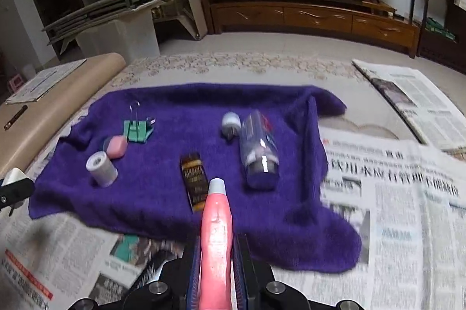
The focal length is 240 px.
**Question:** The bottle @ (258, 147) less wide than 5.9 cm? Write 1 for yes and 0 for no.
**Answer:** 1

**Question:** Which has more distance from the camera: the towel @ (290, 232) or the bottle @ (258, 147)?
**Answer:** bottle

